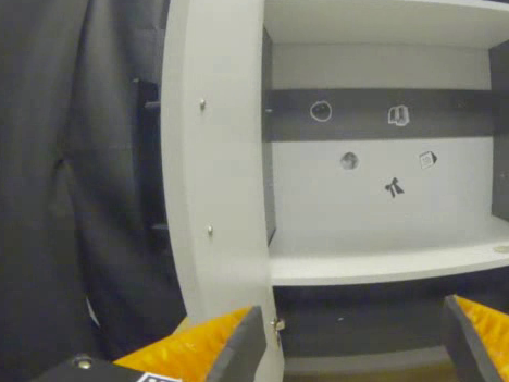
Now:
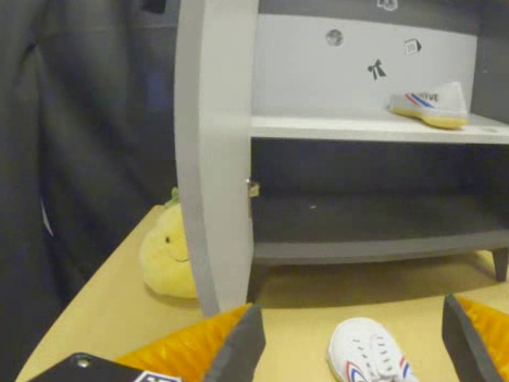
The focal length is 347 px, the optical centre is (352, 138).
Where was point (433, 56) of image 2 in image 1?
[450, 166]
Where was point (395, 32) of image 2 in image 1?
[409, 146]
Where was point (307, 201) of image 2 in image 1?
[336, 313]
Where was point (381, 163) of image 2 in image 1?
hidden
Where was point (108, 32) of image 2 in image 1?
[132, 146]
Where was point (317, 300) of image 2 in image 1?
out of view
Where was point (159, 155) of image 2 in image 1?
hidden
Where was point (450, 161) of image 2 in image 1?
hidden
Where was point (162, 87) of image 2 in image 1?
hidden
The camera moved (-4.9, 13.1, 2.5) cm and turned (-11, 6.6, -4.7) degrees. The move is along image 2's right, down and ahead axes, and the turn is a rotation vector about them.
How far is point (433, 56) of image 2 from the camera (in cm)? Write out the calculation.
Same point in image 1: (450, 166)
Lens distortion: too large to triangulate
Depth ≈ 69.5 cm
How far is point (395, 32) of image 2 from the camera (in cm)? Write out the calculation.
Same point in image 1: (409, 146)
Lens distortion: too large to triangulate
Depth ≈ 66.2 cm
